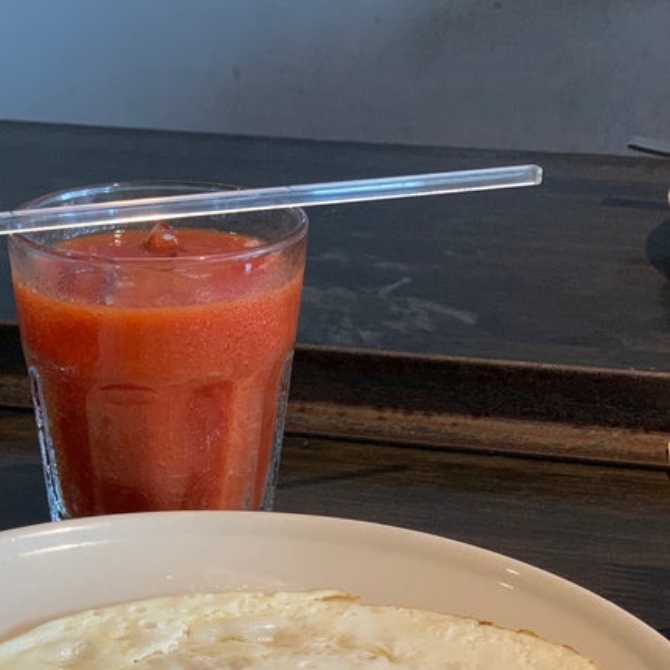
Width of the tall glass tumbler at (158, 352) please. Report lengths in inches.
I'd say 3.4 inches.
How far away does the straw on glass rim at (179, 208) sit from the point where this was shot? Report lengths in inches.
19.9 inches.
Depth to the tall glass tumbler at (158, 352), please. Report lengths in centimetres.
49.8 centimetres or so.
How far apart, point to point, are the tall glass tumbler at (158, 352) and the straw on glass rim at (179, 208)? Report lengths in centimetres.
Just about 4.0 centimetres.
